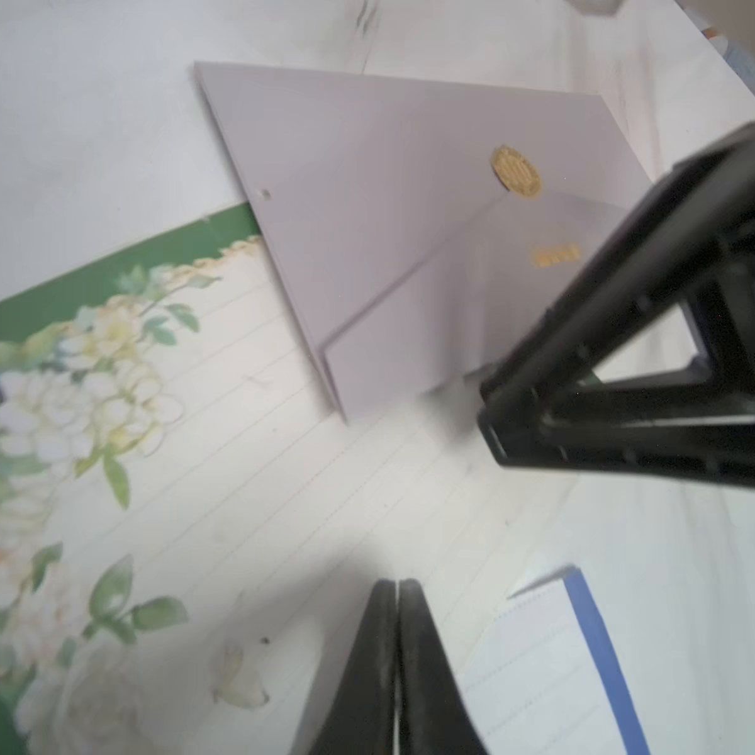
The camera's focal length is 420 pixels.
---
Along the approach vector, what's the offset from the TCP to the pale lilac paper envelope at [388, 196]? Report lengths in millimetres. 86
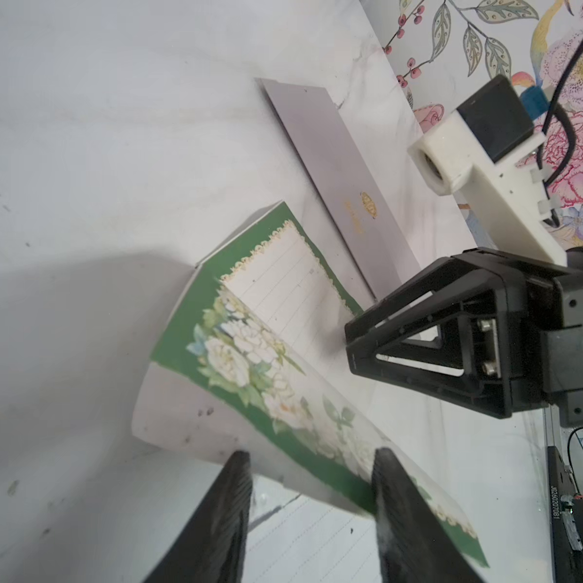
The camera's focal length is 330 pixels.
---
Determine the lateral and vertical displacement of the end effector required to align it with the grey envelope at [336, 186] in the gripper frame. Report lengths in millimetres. 18 to the right, 35 up
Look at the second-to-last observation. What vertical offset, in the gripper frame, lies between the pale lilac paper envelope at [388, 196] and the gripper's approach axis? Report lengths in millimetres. 72 up
